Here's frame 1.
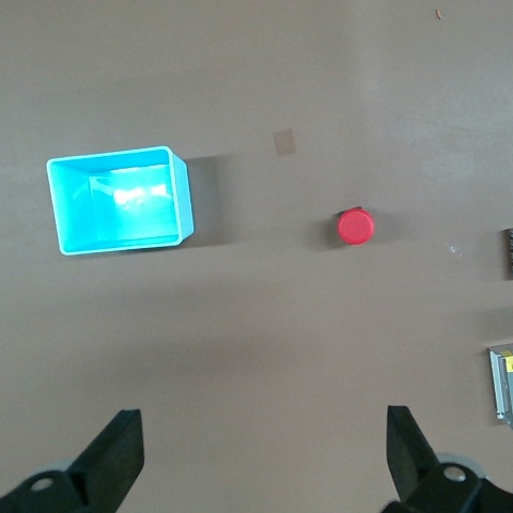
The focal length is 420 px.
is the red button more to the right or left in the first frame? right
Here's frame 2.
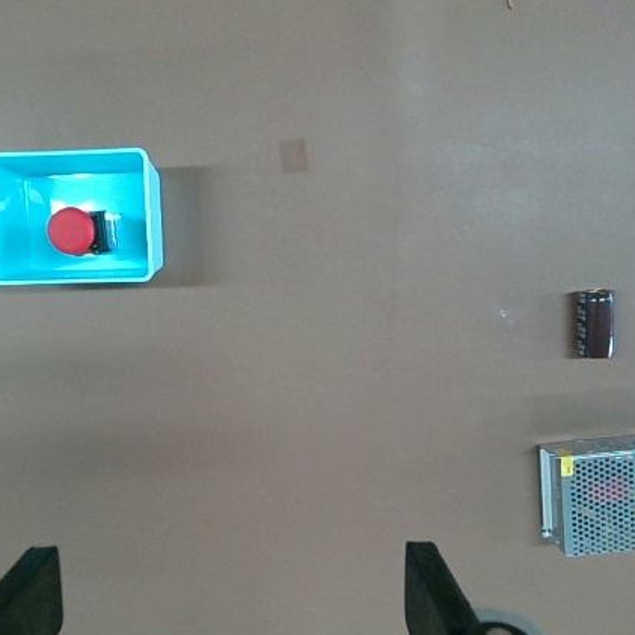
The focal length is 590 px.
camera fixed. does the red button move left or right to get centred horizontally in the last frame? right
